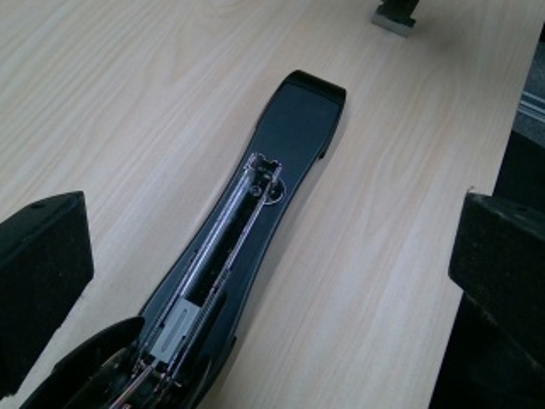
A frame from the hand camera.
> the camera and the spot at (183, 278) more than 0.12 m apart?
Yes
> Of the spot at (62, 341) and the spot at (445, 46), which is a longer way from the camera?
The spot at (445, 46)
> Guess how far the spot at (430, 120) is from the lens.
About 0.284 m
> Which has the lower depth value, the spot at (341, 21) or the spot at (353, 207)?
The spot at (353, 207)
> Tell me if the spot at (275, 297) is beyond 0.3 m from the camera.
No
